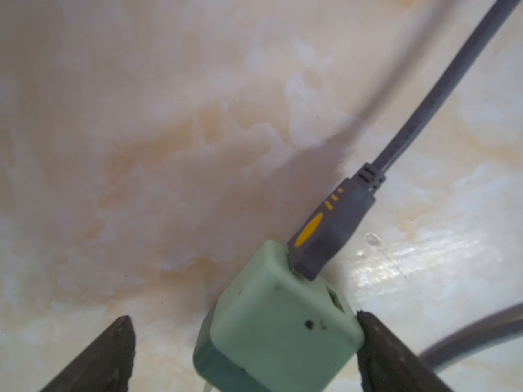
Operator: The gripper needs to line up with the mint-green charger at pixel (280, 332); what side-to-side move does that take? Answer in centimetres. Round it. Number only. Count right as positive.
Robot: +1
